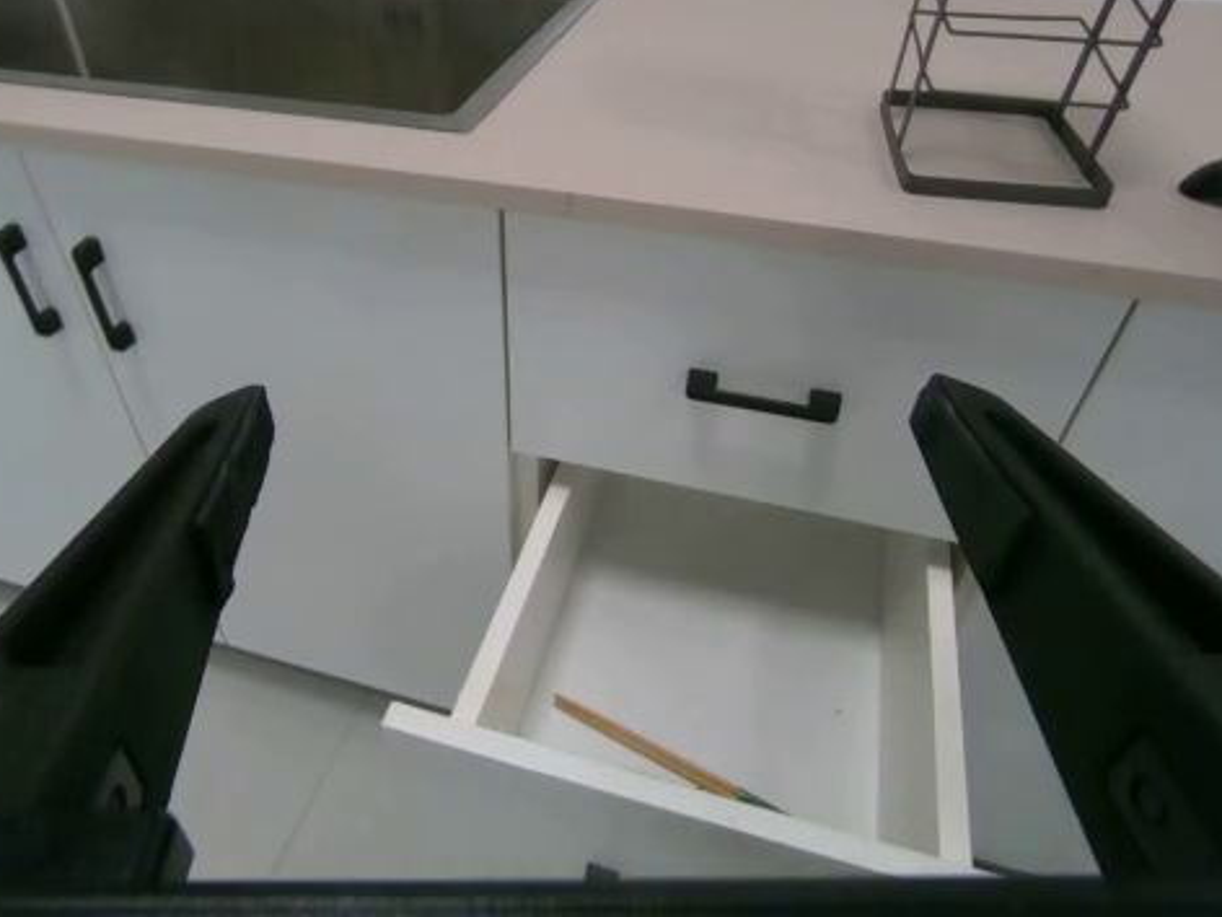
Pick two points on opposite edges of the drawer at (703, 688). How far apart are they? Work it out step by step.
True span ≈ 32.6 cm
Edges: (483, 644), (963, 740)
Span in the image = √((963 - 483)² + (740 - 644)²) = 490 px
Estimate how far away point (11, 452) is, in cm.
90.0
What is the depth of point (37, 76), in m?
0.680
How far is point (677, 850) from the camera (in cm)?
50.0
